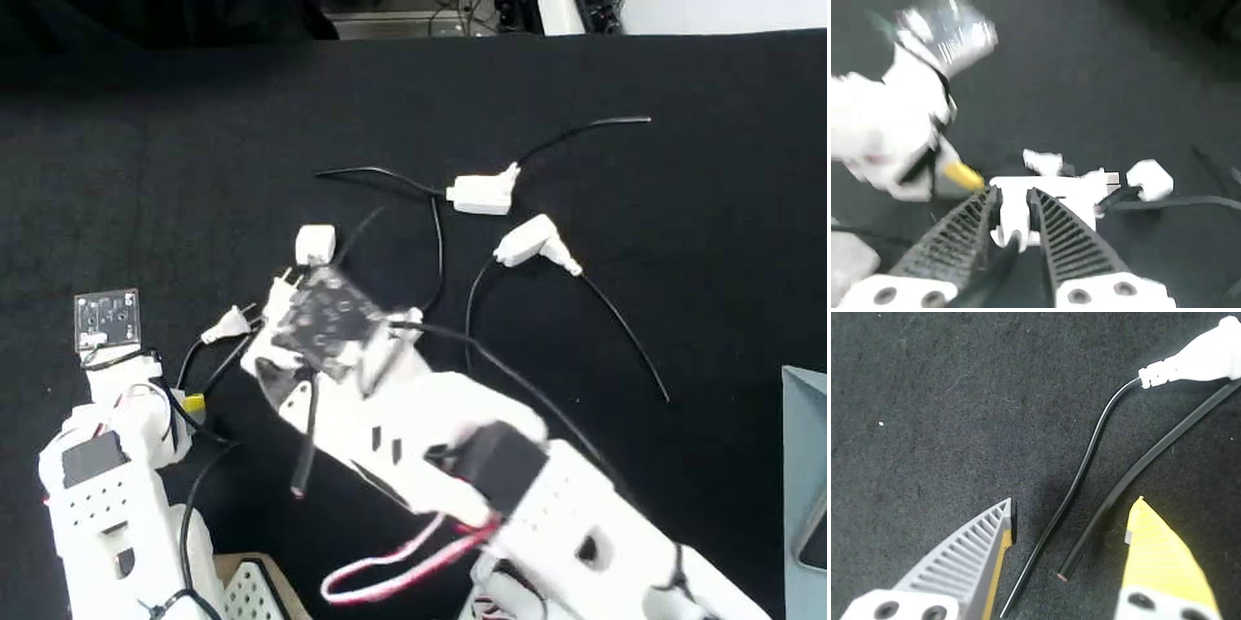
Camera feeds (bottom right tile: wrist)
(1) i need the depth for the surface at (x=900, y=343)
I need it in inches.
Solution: 6.0
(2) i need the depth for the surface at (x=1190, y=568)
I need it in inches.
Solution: 3.3
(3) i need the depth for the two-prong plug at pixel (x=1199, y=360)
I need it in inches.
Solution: 4.8
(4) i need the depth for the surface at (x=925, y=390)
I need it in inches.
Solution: 5.9
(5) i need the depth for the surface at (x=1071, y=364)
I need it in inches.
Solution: 5.5
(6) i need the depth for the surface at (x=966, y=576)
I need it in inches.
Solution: 3.3
